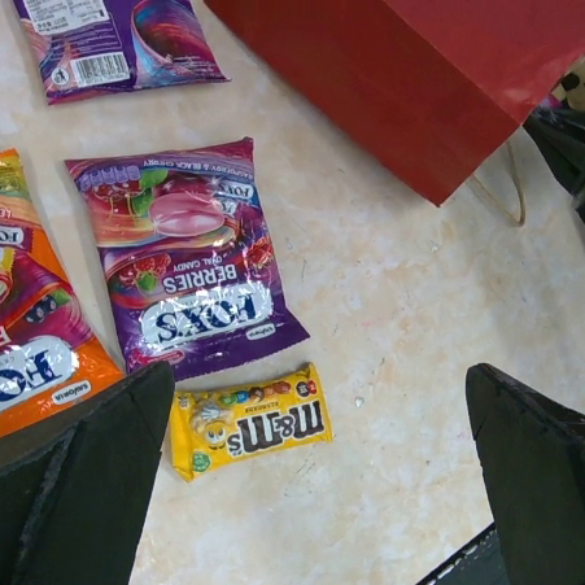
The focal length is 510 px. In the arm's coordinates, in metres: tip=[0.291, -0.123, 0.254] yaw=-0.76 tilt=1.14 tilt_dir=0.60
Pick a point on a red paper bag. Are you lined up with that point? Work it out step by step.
Red paper bag: pixel (429, 83)
Where the gripper would land, going straight down: (187, 405)
Gap right in the picture: about 0.120 m
Gap up in the picture: about 0.203 m
Picture right, in the arm's axes = (cos(yaw), sin(yaw)) = (cos(-0.76), sin(-0.76)) = (0.725, -0.689)
Picture up, in the arm's axes = (-sin(yaw), cos(yaw)) = (0.689, 0.725)
Move = gap right * picture right + gap up * picture up = 0.120 * (0.725, -0.689) + 0.203 * (0.689, 0.725) = (0.227, 0.064) m
Goal = tip + move = (0.291, -0.123) + (0.227, 0.064) = (0.518, -0.059) m
Distance to move = sqrt(0.227^2 + 0.064^2) = 0.236 m
Lined up (within 0.02 m)? 0.236 >= 0.02, so no
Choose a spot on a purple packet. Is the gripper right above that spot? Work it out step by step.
Purple packet: pixel (95, 46)
Where the gripper would land, going straight down: (187, 405)
Gap right in the picture: about -0.082 m
Gap up in the picture: about 0.240 m
Picture right, in the arm's axes = (cos(yaw), sin(yaw)) = (cos(-0.76), sin(-0.76)) = (0.725, -0.689)
Picture up, in the arm's axes = (-sin(yaw), cos(yaw)) = (0.689, 0.725)
Move = gap right * picture right + gap up * picture up = -0.082 * (0.725, -0.689) + 0.240 * (0.689, 0.725) = (0.106, 0.230) m
Goal = tip + move = (0.291, -0.123) + (0.106, 0.230) = (0.397, 0.107) m
Distance to move = sqrt(0.106^2 + 0.230^2) = 0.253 m
Lined up (within 0.02 m)? 0.253 >= 0.02, so no
